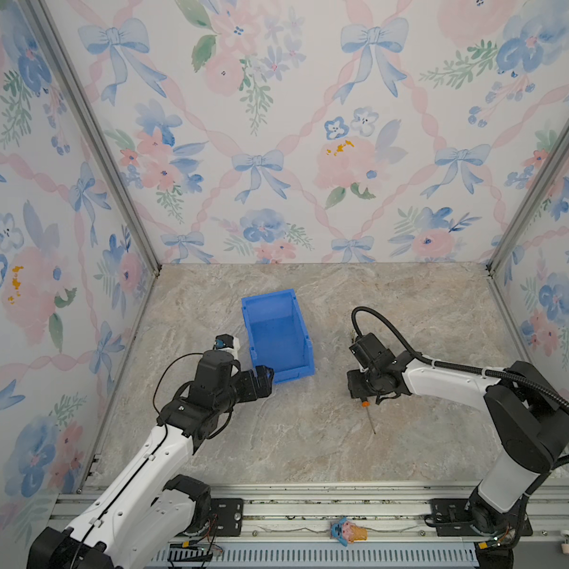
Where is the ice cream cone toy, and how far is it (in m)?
(346, 532), 0.711 m
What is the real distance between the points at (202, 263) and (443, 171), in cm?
81.8
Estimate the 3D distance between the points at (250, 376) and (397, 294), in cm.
61.9
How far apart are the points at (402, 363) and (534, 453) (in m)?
0.252
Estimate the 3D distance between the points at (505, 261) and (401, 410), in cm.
66.8
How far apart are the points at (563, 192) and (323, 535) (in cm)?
103.1
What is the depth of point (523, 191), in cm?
103.2
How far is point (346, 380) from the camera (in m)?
0.961
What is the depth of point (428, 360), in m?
0.628
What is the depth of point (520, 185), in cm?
101.7
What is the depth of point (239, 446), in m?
0.852
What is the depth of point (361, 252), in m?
1.224
